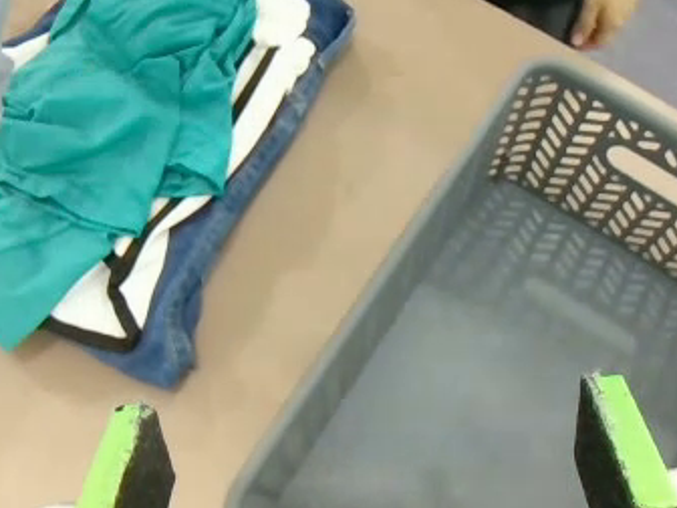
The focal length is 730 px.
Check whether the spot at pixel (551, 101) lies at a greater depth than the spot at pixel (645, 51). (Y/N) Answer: N
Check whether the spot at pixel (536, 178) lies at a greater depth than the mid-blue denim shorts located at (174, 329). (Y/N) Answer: Y
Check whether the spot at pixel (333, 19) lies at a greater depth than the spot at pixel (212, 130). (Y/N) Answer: Y
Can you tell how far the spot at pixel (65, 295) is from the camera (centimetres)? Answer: 40.2 cm
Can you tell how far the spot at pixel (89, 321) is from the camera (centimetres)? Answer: 40.3 cm
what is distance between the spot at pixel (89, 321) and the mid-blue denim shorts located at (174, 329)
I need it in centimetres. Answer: 5.0 cm
